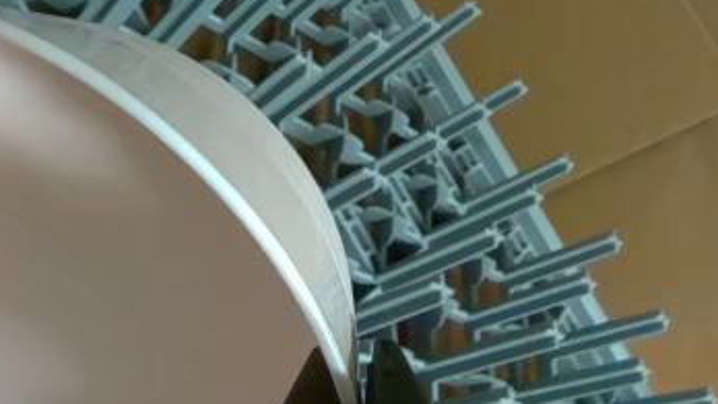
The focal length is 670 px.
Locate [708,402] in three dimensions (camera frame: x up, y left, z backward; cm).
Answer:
(-11.4, -19.9, -39.3)

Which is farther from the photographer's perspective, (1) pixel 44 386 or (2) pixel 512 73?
(2) pixel 512 73

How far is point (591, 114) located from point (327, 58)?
0.200 metres

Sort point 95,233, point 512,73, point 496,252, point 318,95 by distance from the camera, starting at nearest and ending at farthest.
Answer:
point 95,233 < point 318,95 < point 496,252 < point 512,73

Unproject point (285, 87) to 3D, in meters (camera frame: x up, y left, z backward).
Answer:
(0.059, 0.037, -0.338)

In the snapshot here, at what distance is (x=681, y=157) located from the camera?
454 millimetres

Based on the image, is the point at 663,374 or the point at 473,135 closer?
the point at 473,135

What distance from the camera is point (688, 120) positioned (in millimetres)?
444

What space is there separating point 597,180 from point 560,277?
137mm

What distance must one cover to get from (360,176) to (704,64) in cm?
24.7

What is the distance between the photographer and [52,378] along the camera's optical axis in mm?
144

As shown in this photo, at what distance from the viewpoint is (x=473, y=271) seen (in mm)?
408

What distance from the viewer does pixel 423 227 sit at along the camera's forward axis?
0.387 meters

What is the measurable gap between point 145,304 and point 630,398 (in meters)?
0.411

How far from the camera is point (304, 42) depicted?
1.276 feet

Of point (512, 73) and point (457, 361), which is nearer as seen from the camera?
point (457, 361)

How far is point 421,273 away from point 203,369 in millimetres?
236

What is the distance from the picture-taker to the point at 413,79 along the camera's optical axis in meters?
0.440

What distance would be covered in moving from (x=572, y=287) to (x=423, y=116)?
0.139 meters

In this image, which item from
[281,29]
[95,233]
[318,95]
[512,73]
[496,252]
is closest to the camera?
[95,233]

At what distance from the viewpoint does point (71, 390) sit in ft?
0.475

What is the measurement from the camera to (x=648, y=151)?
0.464m

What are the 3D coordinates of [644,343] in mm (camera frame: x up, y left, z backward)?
(-106, -215, -516)
